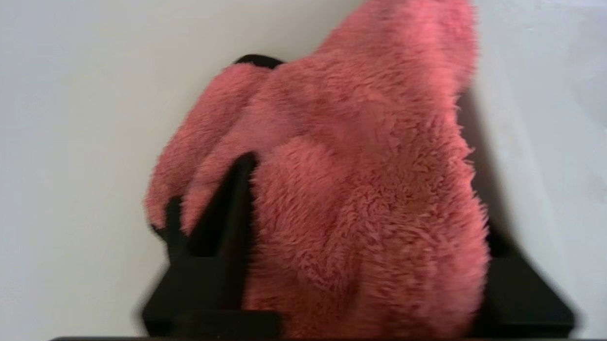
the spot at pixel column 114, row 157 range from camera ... 6.3 inches
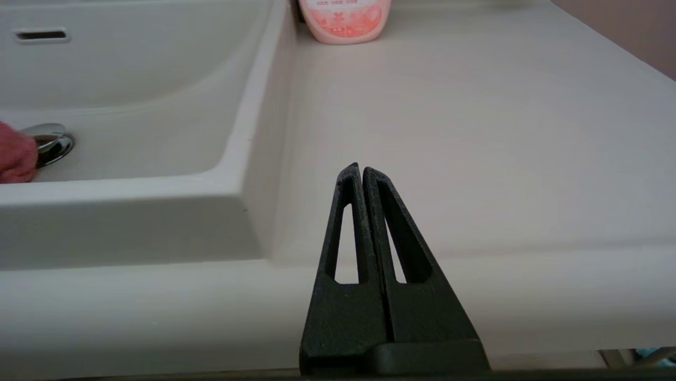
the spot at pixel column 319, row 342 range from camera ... 2.6 inches
